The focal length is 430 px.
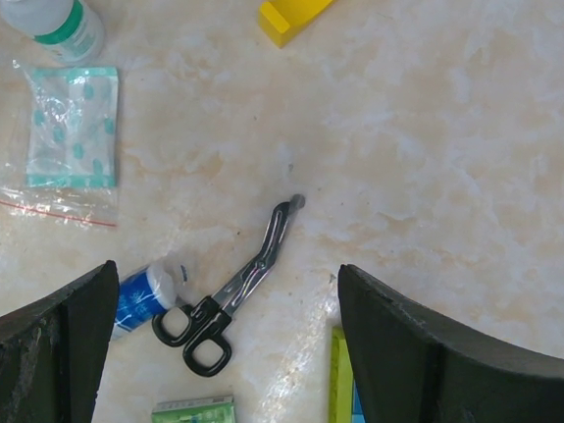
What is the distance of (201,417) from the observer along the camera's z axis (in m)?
0.29

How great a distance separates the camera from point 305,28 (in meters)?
0.31

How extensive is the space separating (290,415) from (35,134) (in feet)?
0.91

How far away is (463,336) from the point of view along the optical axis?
0.09 meters

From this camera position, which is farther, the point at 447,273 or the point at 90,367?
the point at 447,273

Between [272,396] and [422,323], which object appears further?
[272,396]

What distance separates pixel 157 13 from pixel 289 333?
0.835 ft

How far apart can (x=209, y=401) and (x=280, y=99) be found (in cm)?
22.3

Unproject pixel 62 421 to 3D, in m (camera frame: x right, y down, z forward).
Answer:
(-0.052, 0.050, 0.095)

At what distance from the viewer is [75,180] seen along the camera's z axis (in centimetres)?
29.4

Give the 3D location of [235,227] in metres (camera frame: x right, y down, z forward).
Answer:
(-0.034, 0.011, 0.307)

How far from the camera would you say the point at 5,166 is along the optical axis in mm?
298

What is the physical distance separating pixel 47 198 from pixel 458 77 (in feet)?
1.03

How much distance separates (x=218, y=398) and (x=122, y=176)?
17.7 centimetres

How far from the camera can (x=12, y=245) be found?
0.977 feet

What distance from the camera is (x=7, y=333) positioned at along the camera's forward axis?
0.08 meters

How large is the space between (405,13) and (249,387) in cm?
29.4

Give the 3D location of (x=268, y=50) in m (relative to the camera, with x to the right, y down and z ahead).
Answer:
(-0.011, -0.118, 0.311)

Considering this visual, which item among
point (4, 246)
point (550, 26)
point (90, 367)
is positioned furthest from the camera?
point (550, 26)

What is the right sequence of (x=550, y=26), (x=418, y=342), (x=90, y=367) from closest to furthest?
(x=418, y=342) → (x=90, y=367) → (x=550, y=26)

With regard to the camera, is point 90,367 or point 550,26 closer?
point 90,367

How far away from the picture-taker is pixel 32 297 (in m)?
0.30

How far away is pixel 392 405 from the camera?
102mm
